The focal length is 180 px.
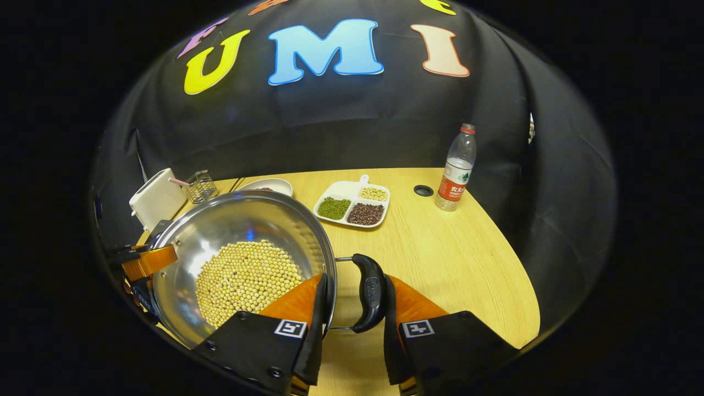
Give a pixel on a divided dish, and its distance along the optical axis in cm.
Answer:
[352,203], 40.4 cm

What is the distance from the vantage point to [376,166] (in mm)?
601

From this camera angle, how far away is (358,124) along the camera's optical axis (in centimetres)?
50.6

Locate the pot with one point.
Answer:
(231,225)

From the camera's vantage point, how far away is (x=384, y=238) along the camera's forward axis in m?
0.33

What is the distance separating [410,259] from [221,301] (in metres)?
0.31

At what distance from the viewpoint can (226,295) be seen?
155mm

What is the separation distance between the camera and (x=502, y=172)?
53.4cm

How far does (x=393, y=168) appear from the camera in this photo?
0.60 m

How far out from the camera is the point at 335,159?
0.58 meters

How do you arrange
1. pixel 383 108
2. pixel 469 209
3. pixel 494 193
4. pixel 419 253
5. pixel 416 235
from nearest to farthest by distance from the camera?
pixel 419 253
pixel 416 235
pixel 469 209
pixel 383 108
pixel 494 193

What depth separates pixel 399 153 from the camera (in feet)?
1.87

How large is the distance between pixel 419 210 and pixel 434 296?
0.777 ft

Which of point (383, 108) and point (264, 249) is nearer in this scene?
point (264, 249)

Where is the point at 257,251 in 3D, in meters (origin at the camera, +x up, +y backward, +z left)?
(-0.082, -0.224, 0.141)

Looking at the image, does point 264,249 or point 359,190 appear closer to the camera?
point 264,249

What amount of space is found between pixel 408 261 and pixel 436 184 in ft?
1.06

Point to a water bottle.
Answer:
[455,168]

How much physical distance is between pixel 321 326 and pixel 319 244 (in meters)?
0.10

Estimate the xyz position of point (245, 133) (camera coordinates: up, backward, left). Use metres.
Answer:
(0.274, -0.492, 0.378)
